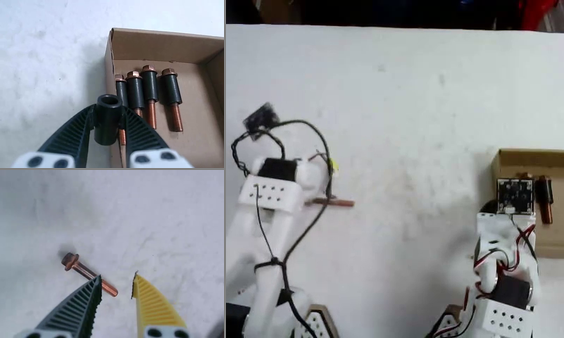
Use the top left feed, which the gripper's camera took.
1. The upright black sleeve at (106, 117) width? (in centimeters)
Probably around 2.1 centimeters.
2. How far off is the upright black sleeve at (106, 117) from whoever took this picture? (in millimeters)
Somewhere near 118 millimeters.
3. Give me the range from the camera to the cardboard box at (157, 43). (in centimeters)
19.0 centimeters from the camera.
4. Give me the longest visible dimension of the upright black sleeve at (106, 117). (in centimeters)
4.2 centimeters end to end.
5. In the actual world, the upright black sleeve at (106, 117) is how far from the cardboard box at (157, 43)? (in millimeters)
That's roughly 117 millimeters.
